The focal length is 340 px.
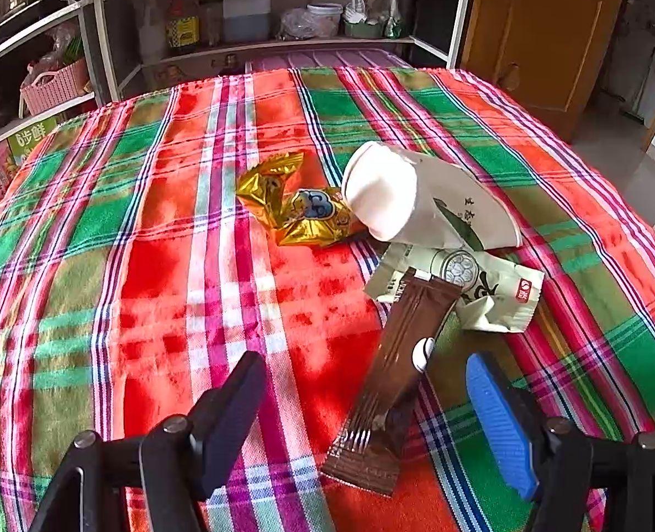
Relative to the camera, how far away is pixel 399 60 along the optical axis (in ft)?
3.29

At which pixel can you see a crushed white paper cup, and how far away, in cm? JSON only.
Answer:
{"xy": [415, 201], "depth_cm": 13.6}

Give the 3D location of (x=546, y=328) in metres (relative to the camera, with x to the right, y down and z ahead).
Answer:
(0.107, 0.032, 0.141)

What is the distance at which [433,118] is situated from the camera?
0.28 meters

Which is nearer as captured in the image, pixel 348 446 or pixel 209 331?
pixel 348 446

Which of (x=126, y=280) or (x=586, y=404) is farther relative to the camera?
(x=126, y=280)

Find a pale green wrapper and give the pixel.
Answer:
(486, 290)

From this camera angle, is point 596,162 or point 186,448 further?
point 596,162

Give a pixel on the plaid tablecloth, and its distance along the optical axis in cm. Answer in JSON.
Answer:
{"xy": [149, 273], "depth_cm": 15.7}

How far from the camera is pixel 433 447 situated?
4.28 inches

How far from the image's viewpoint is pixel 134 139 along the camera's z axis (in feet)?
0.84

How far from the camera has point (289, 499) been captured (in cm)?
9.5

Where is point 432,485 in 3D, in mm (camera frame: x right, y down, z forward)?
(35, 79, 99)

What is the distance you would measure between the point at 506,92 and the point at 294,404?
1.39 meters

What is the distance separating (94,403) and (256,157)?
181mm

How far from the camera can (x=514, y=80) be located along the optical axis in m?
1.03

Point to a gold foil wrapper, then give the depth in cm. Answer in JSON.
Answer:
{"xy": [293, 207], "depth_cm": 15.8}

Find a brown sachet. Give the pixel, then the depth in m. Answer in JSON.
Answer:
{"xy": [392, 378], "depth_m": 0.113}

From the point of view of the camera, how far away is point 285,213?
0.15 meters

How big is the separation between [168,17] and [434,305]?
1171 millimetres

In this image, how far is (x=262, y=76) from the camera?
32.0 centimetres

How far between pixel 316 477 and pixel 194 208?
0.16 meters
